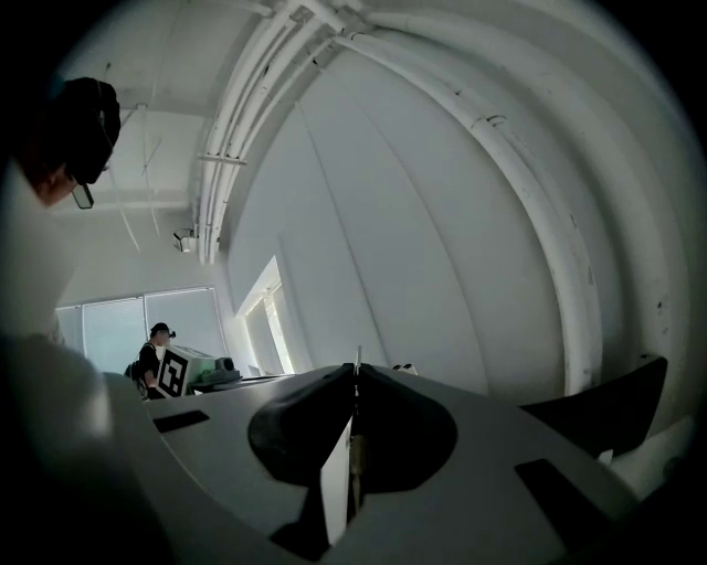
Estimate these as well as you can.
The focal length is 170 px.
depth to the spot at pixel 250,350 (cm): 242
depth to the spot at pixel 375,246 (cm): 54
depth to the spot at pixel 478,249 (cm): 34
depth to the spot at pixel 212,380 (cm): 17
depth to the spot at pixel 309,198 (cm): 75
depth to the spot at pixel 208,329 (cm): 217
